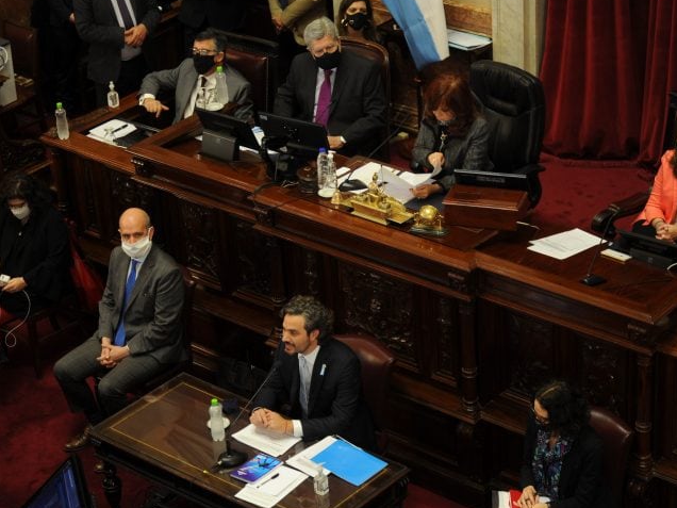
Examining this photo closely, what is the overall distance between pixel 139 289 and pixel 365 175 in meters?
1.24

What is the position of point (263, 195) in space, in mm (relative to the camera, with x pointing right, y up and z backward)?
(-363, 283, -12136)

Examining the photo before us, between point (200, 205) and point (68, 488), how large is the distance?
6.38 metres

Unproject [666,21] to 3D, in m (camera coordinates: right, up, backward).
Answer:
(1.99, 1.41, -15.17)

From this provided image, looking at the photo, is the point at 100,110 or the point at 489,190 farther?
the point at 100,110

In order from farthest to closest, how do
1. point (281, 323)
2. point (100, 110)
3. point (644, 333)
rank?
point (100, 110) > point (281, 323) > point (644, 333)

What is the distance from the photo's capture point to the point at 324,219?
11.6m

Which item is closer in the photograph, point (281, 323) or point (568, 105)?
point (281, 323)

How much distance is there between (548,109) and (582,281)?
6562 mm

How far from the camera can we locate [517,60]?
16415mm

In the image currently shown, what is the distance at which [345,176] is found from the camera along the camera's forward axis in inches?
485

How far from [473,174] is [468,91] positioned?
85cm

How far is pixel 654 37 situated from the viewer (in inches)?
605

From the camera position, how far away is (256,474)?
32.8 ft

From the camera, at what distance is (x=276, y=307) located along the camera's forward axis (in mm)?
12698

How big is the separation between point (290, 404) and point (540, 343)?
3.71 feet

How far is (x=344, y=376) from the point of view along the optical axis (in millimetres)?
10437

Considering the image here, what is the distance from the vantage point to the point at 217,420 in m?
10.5

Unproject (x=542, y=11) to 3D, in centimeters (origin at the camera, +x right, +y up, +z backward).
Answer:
(133, 158, -1635)

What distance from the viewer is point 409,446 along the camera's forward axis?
12.1m

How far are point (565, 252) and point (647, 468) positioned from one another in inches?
42.4

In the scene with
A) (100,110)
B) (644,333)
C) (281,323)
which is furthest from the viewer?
(100,110)
